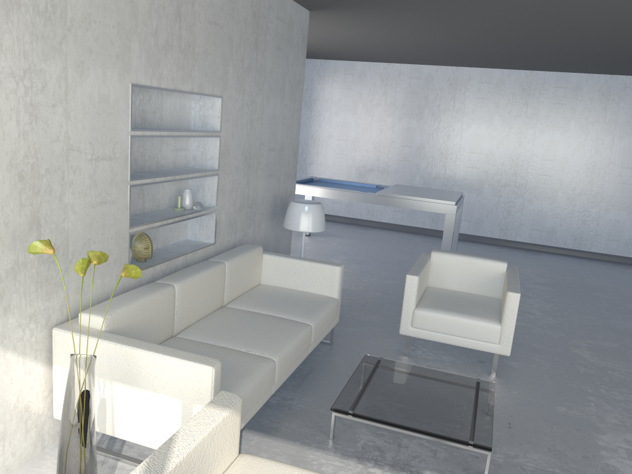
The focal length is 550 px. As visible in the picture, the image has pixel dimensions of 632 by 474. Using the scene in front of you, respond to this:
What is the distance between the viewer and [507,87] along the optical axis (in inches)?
302

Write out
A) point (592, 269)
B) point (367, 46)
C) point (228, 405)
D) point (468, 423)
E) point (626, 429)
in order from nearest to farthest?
1. point (228, 405)
2. point (468, 423)
3. point (626, 429)
4. point (367, 46)
5. point (592, 269)

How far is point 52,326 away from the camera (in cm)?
243

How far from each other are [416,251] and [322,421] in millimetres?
4564

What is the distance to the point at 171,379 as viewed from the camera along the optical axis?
2.23 meters

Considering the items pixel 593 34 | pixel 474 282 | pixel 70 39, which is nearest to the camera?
pixel 70 39

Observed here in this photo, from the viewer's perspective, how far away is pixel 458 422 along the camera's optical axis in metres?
2.68

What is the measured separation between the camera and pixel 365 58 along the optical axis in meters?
7.81

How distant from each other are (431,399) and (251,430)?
3.13 feet

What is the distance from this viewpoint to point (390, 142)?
8324mm

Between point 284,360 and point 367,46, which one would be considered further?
point 367,46

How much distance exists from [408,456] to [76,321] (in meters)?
1.70

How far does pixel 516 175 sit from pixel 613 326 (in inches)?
133

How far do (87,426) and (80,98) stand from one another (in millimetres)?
1371

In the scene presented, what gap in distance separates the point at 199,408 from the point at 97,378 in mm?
499

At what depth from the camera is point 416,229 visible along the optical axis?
27.6 ft

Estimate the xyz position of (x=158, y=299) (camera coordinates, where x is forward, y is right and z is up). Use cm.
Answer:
(277, -80, -31)

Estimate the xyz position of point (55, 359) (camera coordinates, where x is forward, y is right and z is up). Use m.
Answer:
(2.41, -1.15, -0.54)

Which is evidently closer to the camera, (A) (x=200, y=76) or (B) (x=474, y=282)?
(A) (x=200, y=76)

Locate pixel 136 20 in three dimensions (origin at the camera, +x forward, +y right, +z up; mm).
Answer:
(2663, -872, 1055)

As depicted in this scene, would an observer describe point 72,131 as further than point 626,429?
No

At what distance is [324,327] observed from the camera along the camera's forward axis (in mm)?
3558

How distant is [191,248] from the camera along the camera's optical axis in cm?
357
